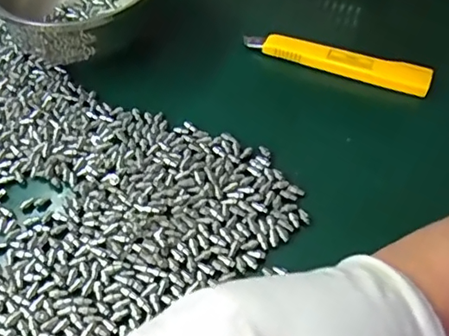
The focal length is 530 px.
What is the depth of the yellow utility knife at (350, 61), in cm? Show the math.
Edge pixels: (243, 37), (431, 84)
True size parallel to the image plane ~ 13.5 cm
Size in the image = sqrt((431 - 243)**2 + (84 - 37)**2) = 194 px
Depth = focal length * true size / size in the image = 530 * 13.5 / 194 = 36.9 cm
